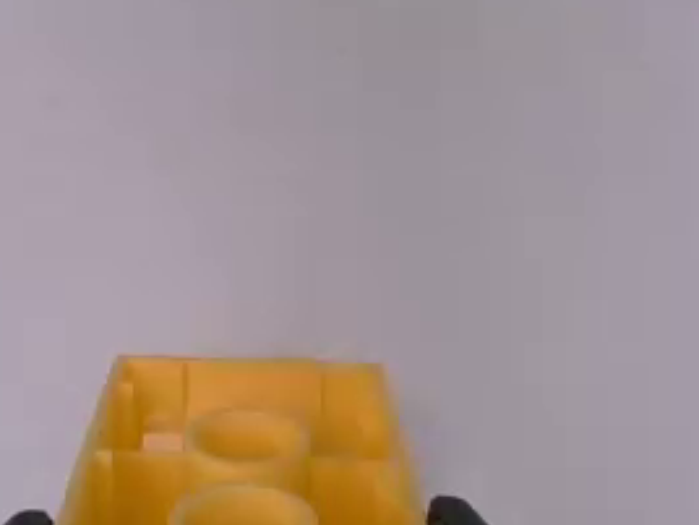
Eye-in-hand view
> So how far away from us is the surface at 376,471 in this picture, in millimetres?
101
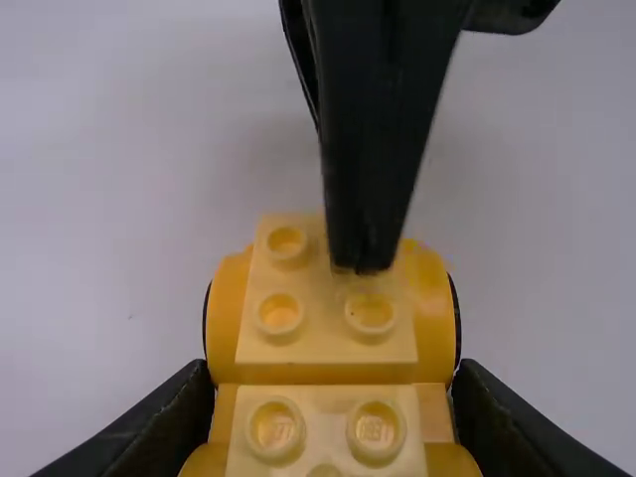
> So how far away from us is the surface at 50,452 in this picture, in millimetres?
102
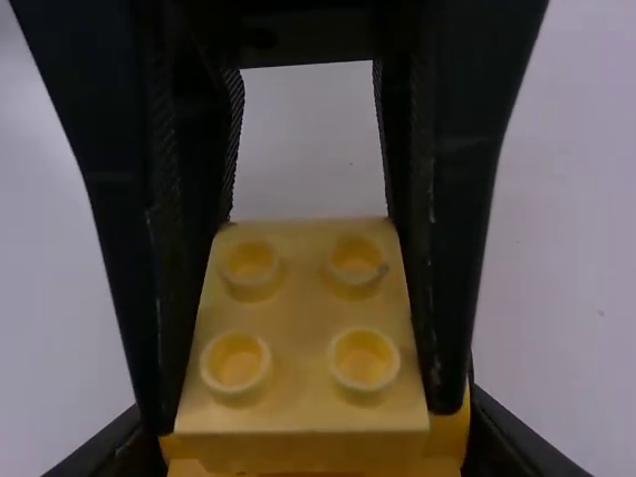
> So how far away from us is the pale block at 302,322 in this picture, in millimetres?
71
